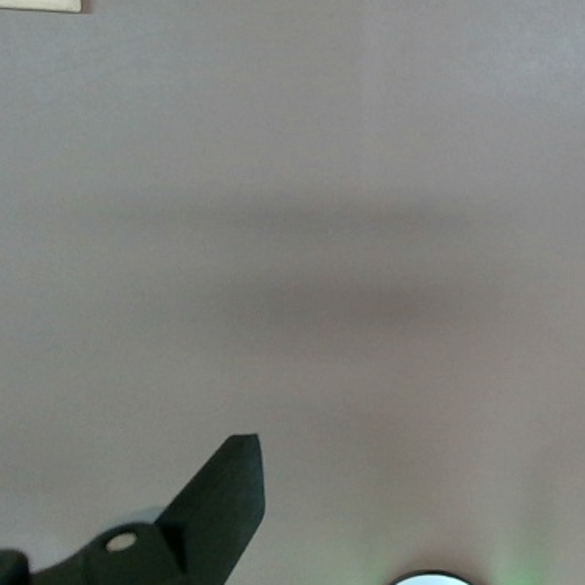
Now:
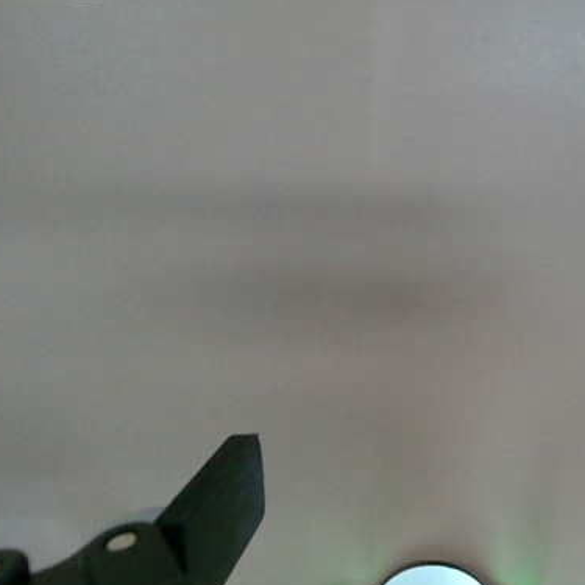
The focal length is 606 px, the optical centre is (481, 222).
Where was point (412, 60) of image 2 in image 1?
[400, 69]
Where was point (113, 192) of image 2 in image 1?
[105, 206]
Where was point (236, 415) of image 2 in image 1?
[234, 424]
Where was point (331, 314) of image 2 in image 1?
[324, 324]
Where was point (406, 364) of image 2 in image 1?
[400, 372]
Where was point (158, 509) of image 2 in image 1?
on the gripper
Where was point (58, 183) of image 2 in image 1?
[51, 198]
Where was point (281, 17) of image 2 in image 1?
[269, 30]
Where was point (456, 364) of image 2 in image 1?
[450, 371]
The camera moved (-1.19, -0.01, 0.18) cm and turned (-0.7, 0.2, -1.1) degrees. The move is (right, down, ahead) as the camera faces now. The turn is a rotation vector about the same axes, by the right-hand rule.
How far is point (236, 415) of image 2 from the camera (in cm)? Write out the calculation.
In image 1: (234, 424)
Lens distortion: small
With the camera's turn undone = (234, 424) rotated by (0.7, -0.2, 1.1) degrees = (229, 411)
Shift in x = 229 - 236 = -7 px, too small to triangulate
Depth by eye ~ 66.8 cm
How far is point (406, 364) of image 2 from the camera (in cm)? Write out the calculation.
In image 1: (400, 372)
Lens distortion: small
With the camera's turn undone = (400, 372) rotated by (0.7, -0.2, 1.1) degrees = (395, 363)
Shift in x = 395 - 406 = -11 px
Pixels from centre = 395 - 481 = -86 px
Depth = (focal length * move right - pixels from centre * move ahead) / shift = (606 * (-1.19) - (-86) * 0.18) / (-11) = (-721.14 - (-15.48)) / (-11) = -705.66 / (-11) = 64.2 cm
